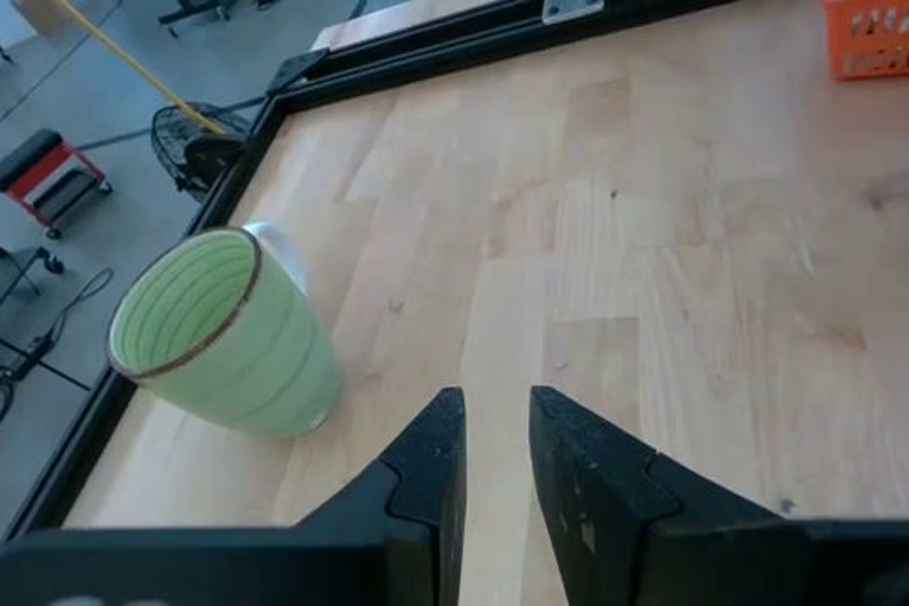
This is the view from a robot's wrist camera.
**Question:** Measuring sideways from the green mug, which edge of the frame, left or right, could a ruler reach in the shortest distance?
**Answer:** Left.

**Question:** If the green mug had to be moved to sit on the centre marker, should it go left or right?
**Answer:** Right.

